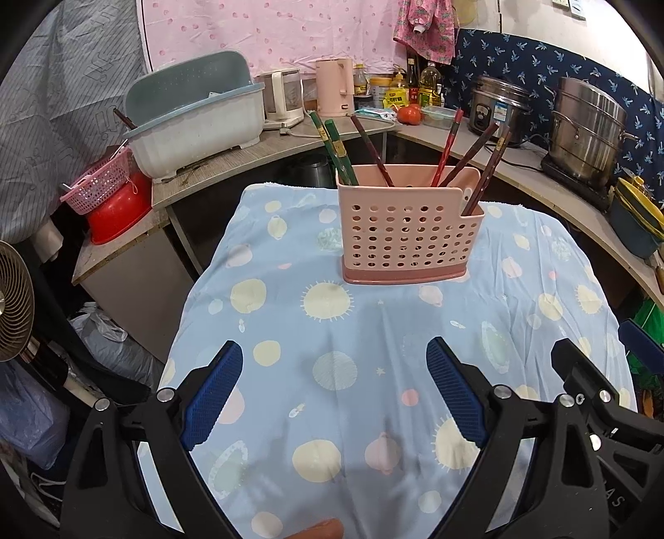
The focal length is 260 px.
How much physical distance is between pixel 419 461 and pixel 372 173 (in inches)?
13.02

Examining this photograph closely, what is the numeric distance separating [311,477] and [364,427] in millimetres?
75

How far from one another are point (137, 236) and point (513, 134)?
1313 millimetres

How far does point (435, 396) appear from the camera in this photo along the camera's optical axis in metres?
0.234

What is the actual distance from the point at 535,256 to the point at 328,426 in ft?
1.416

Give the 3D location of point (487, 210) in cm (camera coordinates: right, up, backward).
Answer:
(31.6, 12.1, -44.2)

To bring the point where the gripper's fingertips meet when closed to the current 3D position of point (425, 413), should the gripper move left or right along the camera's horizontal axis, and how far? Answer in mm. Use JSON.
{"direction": "right", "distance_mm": 96}

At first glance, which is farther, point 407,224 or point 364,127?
point 364,127

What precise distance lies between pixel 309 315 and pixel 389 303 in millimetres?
104

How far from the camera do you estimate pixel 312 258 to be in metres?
0.392

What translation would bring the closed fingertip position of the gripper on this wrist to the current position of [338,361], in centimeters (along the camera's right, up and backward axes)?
(0.7, -7.0, -14.6)

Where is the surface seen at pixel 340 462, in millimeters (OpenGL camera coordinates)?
(7, -186, -193)

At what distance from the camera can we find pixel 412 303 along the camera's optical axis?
12.74 inches

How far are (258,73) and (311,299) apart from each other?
34.08 inches

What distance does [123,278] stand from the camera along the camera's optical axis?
0.551 metres

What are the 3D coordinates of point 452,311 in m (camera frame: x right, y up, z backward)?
(0.157, -0.055, -0.308)

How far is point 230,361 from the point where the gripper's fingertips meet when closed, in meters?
0.054

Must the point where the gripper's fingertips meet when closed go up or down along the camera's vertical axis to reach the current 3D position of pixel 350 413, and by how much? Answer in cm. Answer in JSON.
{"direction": "down", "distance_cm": 11.3}

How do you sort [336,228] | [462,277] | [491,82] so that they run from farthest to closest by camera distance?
[491,82], [336,228], [462,277]

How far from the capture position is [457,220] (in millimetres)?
279

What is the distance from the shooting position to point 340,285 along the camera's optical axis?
35.5 centimetres

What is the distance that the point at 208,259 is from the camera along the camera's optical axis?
2.752 ft

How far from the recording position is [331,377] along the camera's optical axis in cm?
26.2

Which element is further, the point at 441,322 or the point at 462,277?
the point at 462,277

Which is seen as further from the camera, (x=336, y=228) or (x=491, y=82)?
(x=491, y=82)

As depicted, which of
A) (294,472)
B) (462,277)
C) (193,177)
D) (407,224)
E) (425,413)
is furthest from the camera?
(193,177)

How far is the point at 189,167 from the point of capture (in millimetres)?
603
